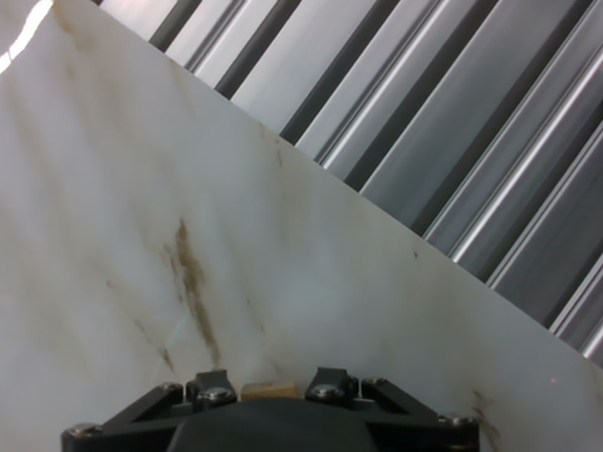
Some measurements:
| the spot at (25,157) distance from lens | 10.8 inches |
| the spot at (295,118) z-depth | 11.1 inches |
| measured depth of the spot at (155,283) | 10.9 inches |
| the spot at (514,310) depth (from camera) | 11.2 inches |
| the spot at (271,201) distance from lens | 11.0 inches |
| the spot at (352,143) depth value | 11.2 inches |
